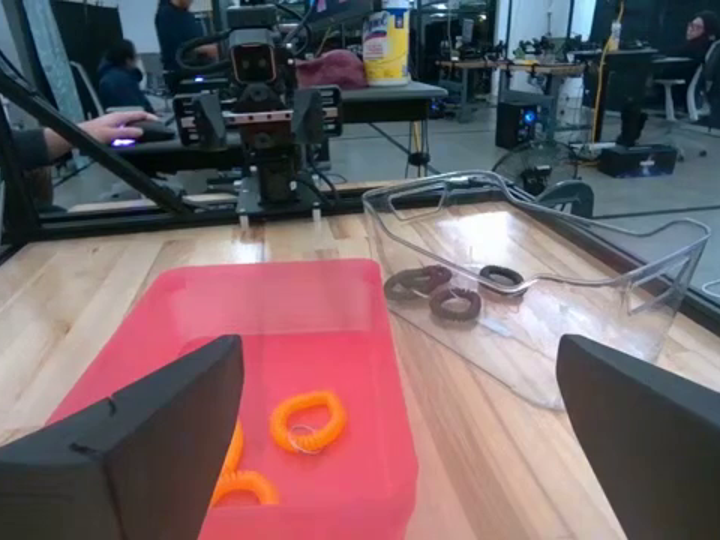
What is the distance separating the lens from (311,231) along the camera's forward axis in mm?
682

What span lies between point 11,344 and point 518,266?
52.6 cm

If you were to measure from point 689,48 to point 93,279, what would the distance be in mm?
4879

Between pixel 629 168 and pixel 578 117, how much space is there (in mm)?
696

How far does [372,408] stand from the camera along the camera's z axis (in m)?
0.35

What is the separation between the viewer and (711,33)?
3.87 m

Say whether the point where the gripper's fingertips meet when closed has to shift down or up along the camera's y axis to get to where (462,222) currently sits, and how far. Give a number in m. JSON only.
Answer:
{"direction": "up", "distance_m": 0.087}

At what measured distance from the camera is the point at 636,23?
401.3 cm

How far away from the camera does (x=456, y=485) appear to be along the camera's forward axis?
0.955ft

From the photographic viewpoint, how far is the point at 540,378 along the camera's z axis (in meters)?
0.38

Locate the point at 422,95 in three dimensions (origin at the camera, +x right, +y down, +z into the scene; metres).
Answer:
(0.134, -0.375, 1.042)

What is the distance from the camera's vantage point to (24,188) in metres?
0.66

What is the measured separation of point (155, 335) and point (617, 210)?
11.199ft

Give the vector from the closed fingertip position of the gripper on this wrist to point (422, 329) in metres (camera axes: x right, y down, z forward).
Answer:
(0.047, 0.035, 0.336)

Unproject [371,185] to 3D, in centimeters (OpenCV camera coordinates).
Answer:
(1.9, -14.6, 83.8)

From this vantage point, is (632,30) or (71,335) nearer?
(71,335)

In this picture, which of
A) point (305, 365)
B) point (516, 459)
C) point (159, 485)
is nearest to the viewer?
point (159, 485)

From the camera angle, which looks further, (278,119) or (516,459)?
(278,119)

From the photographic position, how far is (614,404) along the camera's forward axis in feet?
0.28

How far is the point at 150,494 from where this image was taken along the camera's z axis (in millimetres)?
67

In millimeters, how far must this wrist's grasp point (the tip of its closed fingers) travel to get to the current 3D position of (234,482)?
226

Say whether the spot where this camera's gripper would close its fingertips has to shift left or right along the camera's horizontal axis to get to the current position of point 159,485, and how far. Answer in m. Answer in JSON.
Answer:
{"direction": "left", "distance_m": 0.039}

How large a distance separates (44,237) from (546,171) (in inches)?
106.60

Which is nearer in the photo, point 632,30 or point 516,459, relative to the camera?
point 516,459

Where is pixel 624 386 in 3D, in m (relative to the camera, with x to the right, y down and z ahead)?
(0.046, 0.020, 0.083)

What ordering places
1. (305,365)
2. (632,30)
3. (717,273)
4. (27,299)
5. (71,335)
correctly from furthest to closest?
(632,30) > (717,273) > (27,299) > (71,335) > (305,365)

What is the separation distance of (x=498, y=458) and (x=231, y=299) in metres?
0.26
